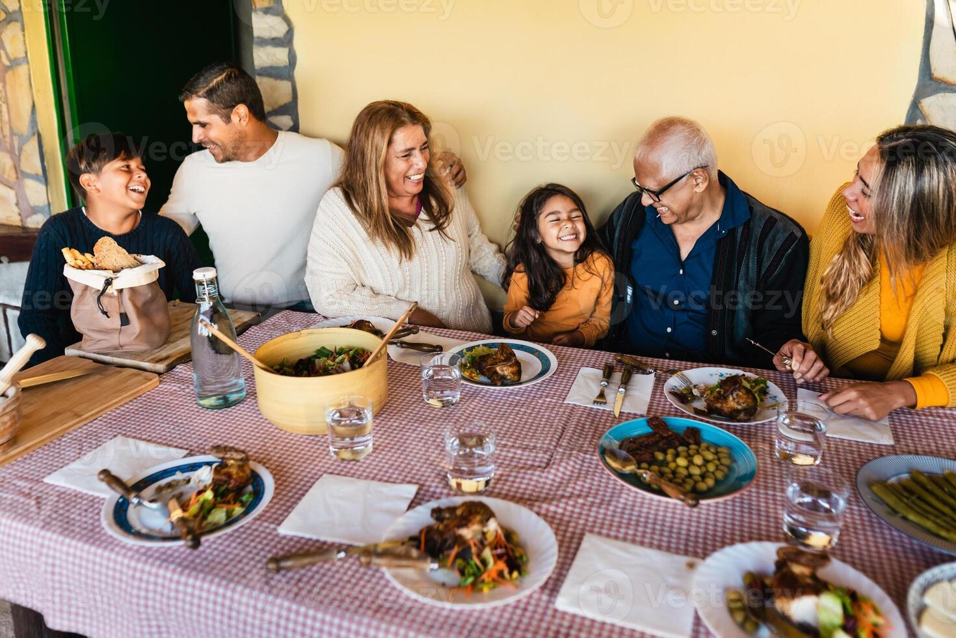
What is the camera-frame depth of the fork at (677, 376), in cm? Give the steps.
Edge pixels: (666, 369), (694, 386)
Real size parallel to the image plane ≈ 8.5 cm
Apparent size = √((694 - 666)² + (386 - 369)²) = 33 px
Focal length ≈ 690 px
Distance from the camera = focal length · real size / apparent size = 690 · 8.5 / 33 = 177.7 cm
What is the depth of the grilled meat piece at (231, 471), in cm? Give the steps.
Edge pixels: (231, 446), (231, 491)
Real size parallel to the image plane ≈ 8.6 cm
Apparent size = 491 - 446 = 45 px
Distance from the camera = focal length · real size / apparent size = 690 · 8.6 / 45 = 131.9 cm
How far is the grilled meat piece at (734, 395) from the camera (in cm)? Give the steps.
Edge pixels: (703, 400), (758, 400)
Real size parallel to the image plane ≈ 12.8 cm
Apparent size = 758 - 703 = 55 px
Distance from the camera = focal length · real size / apparent size = 690 · 12.8 / 55 = 160.6 cm
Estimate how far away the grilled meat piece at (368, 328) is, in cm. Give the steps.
Edge pixels: (349, 324), (385, 335)
Real size parallel to the image plane ≈ 10.9 cm
Apparent size = √((385 - 349)² + (335 - 324)²) = 38 px
Distance from the camera = focal length · real size / apparent size = 690 · 10.9 / 38 = 197.9 cm
